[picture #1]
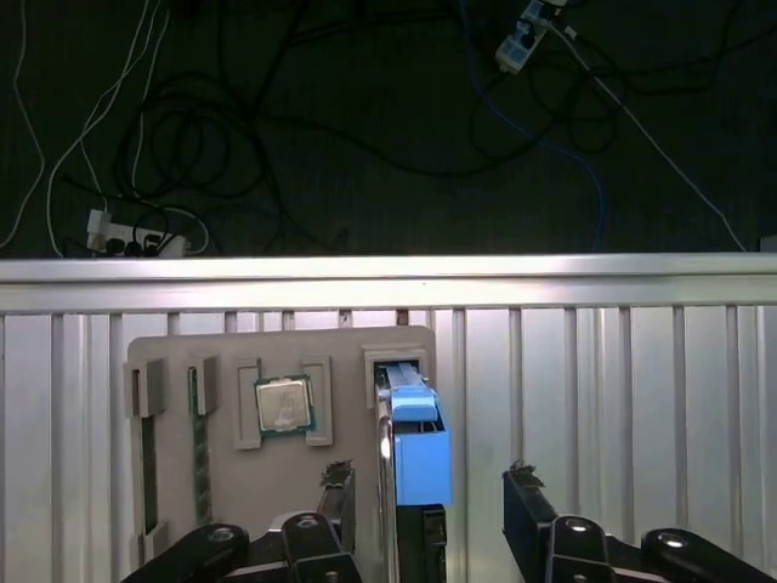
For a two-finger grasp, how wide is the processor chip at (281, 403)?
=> From the image, the width of the processor chip at (281, 403) is estimated at 1.3 in.
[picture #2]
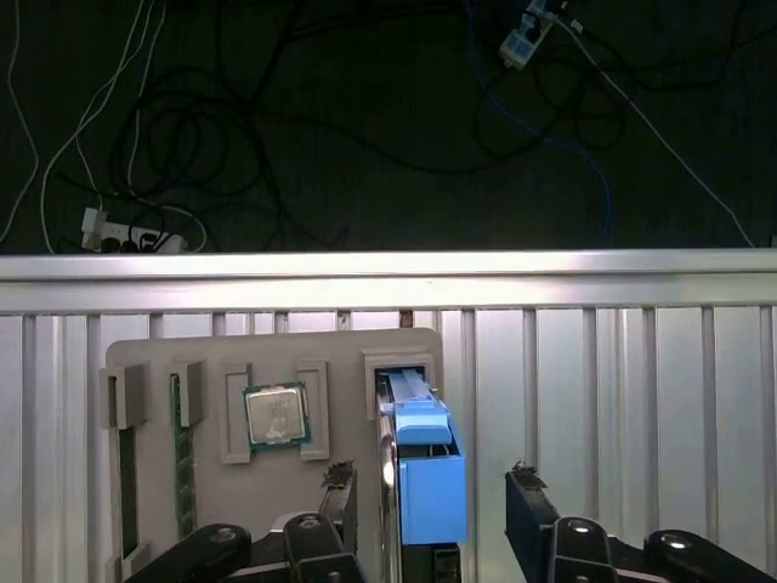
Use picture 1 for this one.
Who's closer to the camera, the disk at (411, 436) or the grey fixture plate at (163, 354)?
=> Looking at the disk at (411, 436) and the grey fixture plate at (163, 354), what sits nearer the lens is the disk.
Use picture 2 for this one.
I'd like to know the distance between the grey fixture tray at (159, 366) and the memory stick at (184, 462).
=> Measured in 3D, the distance from the grey fixture tray at (159, 366) to the memory stick at (184, 462) is 2.3 in.
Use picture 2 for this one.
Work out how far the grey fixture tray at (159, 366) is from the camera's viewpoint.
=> Along the camera's viewing axis, the grey fixture tray at (159, 366) is 11.4 in out.
